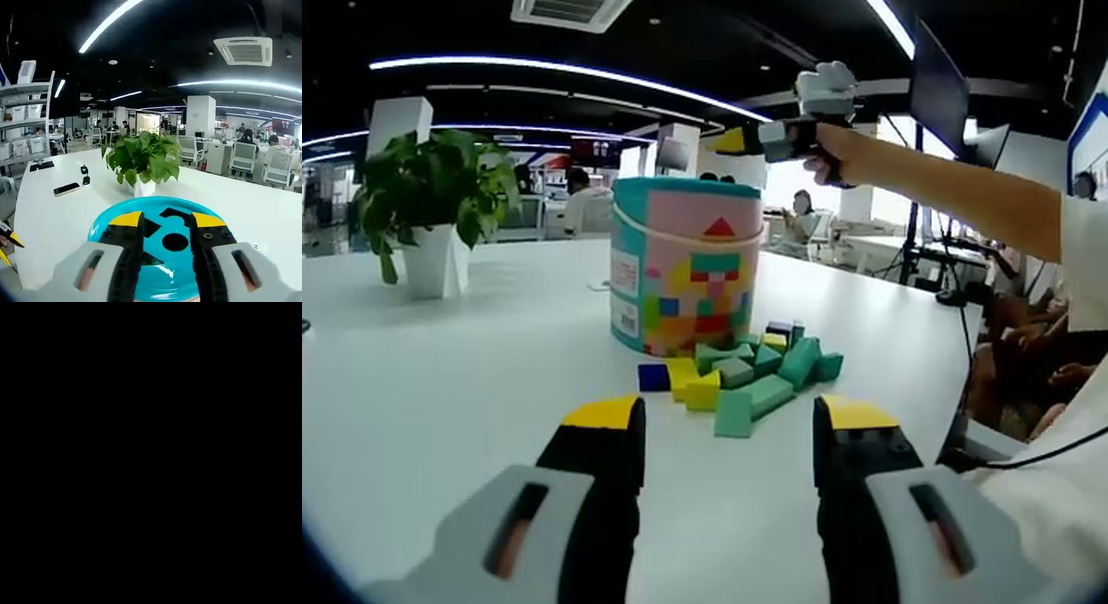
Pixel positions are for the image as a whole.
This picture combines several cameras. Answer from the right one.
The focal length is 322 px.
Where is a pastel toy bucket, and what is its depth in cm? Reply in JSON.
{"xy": [685, 264], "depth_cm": 33.7}
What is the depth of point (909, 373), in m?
0.34
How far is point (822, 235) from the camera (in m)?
3.56
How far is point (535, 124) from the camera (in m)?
5.30
